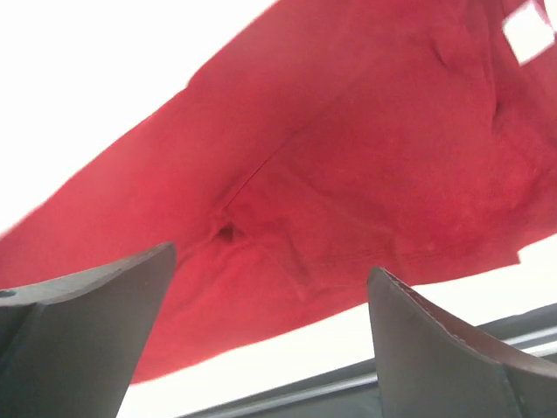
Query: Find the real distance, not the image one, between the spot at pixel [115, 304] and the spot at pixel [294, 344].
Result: 26.8cm
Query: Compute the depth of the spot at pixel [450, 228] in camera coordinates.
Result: 25.6cm
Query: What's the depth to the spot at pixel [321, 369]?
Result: 33.8cm
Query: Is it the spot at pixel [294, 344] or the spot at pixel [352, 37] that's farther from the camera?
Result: The spot at pixel [294, 344]
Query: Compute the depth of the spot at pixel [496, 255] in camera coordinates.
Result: 26.0cm
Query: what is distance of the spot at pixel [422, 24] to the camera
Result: 21.2cm
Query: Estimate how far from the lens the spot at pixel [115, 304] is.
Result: 9.4cm
